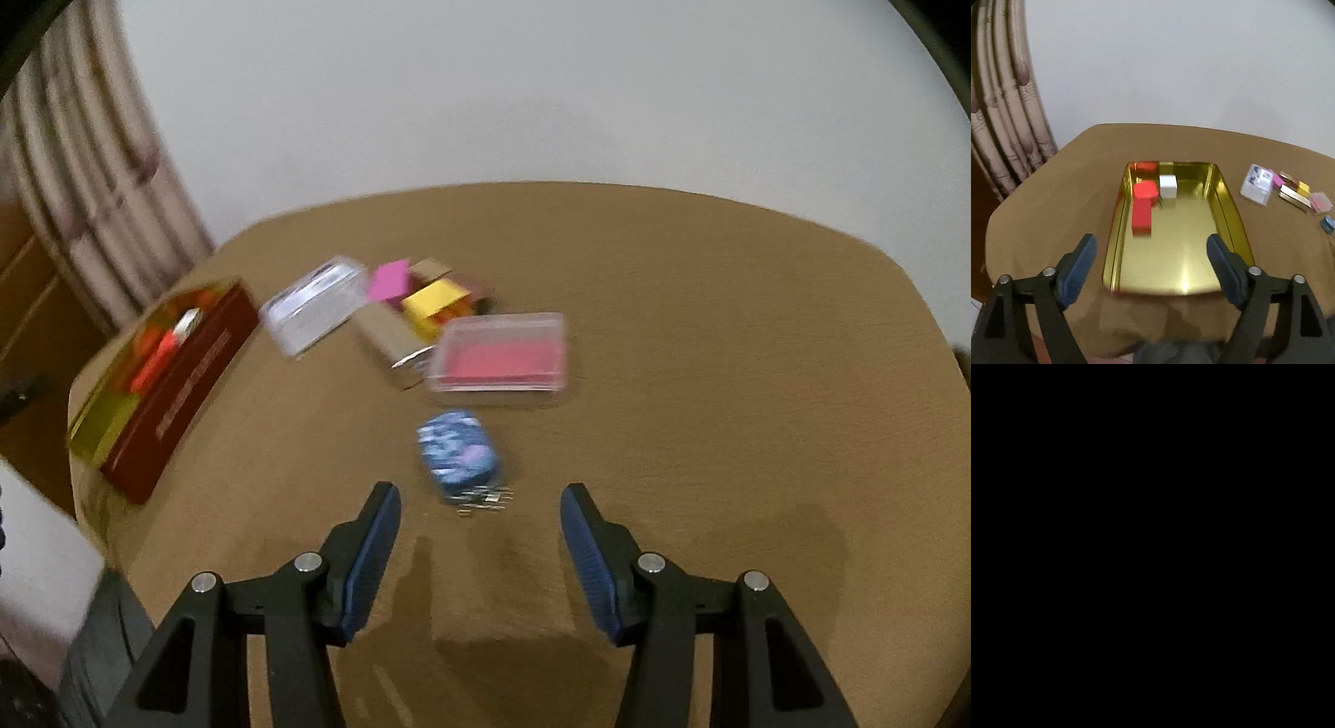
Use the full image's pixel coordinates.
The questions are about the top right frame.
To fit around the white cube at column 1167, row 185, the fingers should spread 0.03 m.
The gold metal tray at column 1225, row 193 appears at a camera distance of 0.30 m.
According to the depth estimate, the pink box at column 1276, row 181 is 0.34 m from the camera.
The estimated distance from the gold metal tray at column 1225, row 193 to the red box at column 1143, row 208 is 0.15 m.
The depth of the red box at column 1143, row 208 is 0.31 m.
